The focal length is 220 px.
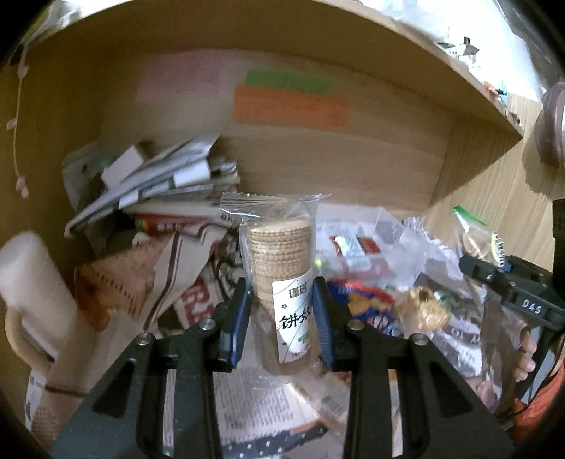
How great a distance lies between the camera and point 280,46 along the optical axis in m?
0.252

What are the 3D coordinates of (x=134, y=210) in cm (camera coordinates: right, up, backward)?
(-22.7, 2.7, -27.5)

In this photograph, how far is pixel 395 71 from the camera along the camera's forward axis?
0.265 m

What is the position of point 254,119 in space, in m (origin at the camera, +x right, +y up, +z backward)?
(-0.046, 0.182, -0.333)

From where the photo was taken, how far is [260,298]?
10.7 centimetres

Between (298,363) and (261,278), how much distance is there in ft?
0.211

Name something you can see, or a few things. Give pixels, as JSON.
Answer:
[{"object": "cream jug", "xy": [31, 282]}]

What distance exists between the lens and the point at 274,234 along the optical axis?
0.096 m

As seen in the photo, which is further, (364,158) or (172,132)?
(364,158)

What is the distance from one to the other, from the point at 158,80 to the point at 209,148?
7.60 inches

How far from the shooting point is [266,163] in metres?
0.379

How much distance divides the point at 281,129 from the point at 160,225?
253 millimetres

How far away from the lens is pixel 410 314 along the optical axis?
214mm

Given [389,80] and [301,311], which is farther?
[389,80]

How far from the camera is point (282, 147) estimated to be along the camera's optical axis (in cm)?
36.9

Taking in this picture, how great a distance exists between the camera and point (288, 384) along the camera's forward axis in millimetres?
169

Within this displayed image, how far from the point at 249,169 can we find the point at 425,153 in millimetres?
415

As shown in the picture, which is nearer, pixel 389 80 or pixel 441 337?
pixel 441 337
